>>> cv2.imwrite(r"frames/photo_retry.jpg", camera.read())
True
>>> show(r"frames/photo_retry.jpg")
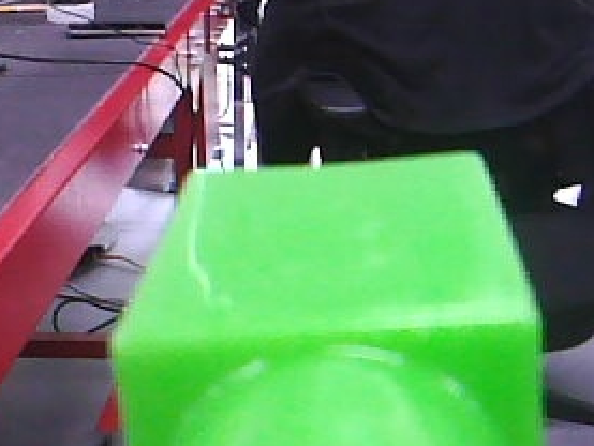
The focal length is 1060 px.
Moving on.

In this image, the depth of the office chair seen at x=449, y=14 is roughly 181.1 cm.
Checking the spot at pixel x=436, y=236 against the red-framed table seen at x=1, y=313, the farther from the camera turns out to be the red-framed table seen at x=1, y=313.
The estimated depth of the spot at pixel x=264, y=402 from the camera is 8.5 cm.
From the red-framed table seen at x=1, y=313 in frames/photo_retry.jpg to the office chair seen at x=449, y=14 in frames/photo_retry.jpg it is 115.7 cm.
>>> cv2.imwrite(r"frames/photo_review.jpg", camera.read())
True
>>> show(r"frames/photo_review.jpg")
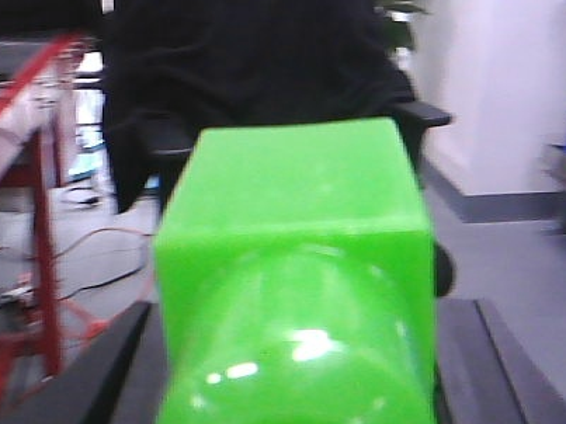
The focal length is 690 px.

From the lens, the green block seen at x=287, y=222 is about 8.9 cm away.
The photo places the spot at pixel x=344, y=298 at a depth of 8.1 cm.
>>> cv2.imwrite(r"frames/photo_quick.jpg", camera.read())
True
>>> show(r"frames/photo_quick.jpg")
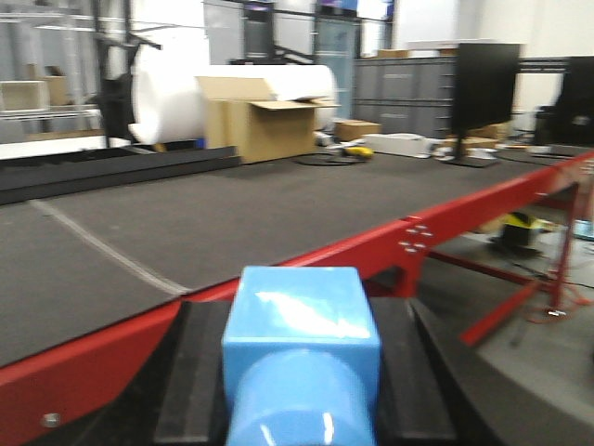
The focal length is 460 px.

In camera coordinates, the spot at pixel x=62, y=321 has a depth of 68.8 cm.
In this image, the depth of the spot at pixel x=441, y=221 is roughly 118.8 cm.
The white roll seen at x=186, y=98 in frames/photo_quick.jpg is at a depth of 195.2 cm.
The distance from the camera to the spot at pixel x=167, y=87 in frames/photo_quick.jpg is 189.8 cm.
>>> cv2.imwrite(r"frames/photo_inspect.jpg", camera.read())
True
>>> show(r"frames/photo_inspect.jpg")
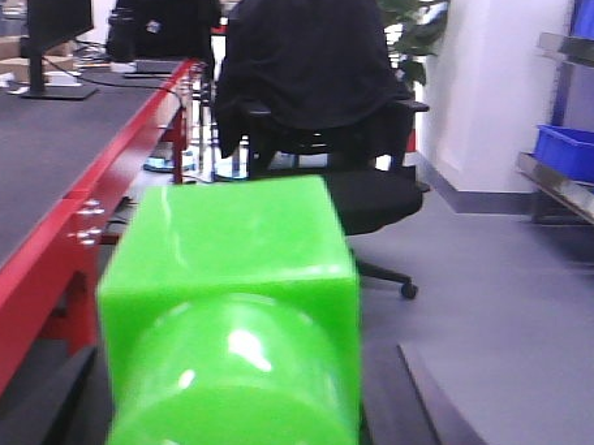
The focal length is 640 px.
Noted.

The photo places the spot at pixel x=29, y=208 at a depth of 92.4 cm.
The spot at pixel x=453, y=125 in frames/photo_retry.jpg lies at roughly 180.1 cm from the camera.
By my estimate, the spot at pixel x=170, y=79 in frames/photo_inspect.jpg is 200.6 cm from the camera.
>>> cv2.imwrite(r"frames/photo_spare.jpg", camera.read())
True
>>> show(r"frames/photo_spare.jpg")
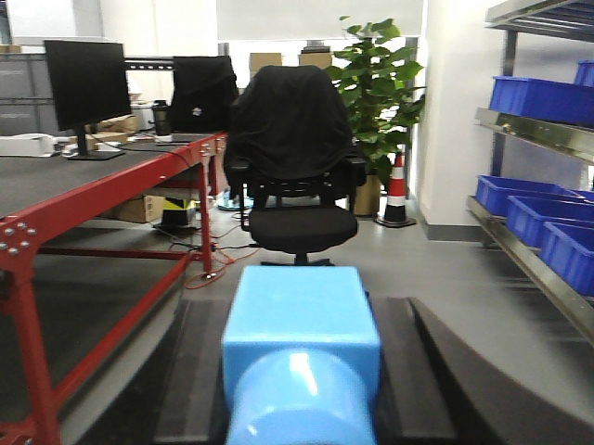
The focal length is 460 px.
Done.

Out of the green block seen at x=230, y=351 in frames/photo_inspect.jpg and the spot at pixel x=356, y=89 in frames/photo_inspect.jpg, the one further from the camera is the spot at pixel x=356, y=89 in frames/photo_inspect.jpg.
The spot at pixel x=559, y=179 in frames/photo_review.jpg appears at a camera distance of 215.1 cm.
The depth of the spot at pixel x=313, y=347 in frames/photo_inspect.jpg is 8.6 cm.
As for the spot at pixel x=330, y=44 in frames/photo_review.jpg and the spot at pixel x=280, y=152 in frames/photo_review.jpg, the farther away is the spot at pixel x=330, y=44 in frames/photo_review.jpg.
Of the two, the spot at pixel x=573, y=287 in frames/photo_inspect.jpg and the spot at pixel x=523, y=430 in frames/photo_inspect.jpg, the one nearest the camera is the spot at pixel x=523, y=430 in frames/photo_inspect.jpg.
